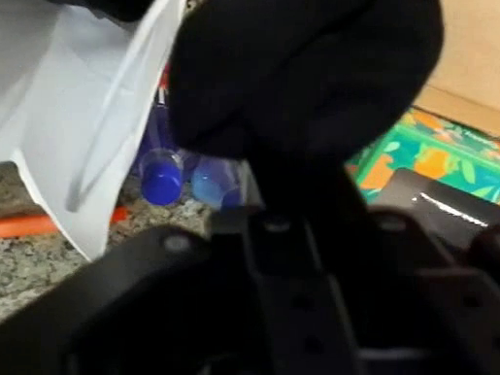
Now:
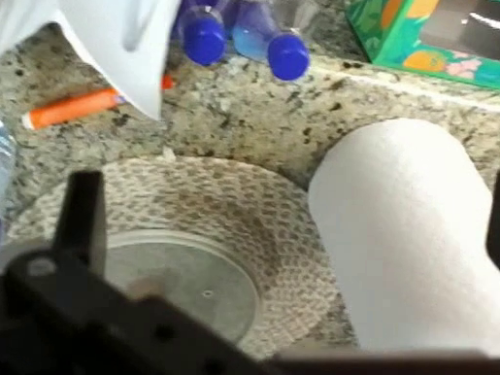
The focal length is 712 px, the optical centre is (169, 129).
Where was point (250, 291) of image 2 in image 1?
out of view
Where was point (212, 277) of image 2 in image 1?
out of view
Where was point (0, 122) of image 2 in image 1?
out of view
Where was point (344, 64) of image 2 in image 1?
hidden
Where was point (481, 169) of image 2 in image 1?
hidden
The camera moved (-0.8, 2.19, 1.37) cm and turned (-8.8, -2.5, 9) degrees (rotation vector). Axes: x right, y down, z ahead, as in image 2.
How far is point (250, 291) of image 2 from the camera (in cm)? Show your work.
Match in image 1: out of view, so can't triangulate
Depth by eye ≈ 75.1 cm
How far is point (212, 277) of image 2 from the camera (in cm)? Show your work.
Match in image 1: out of view, so can't triangulate
Depth by eye ≈ 73.4 cm
